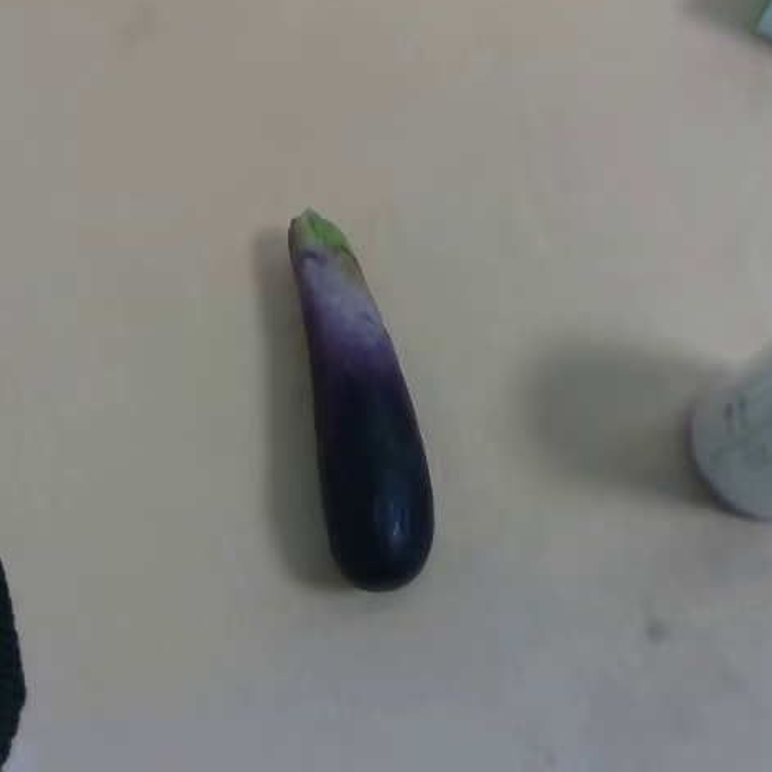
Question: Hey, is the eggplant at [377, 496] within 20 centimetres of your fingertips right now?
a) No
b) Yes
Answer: a) No

